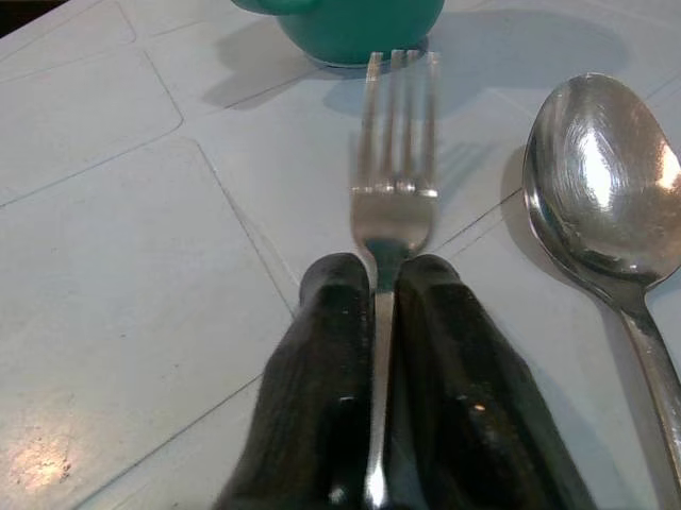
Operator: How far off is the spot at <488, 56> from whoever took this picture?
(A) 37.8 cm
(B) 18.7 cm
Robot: B
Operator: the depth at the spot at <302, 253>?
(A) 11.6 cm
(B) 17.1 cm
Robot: A
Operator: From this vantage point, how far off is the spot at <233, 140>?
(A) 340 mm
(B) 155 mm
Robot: B
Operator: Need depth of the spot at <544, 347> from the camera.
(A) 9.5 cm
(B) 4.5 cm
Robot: A
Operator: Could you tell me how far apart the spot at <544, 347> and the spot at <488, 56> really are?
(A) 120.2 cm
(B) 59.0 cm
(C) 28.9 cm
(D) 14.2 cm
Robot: D
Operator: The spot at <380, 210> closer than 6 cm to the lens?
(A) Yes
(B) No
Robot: B
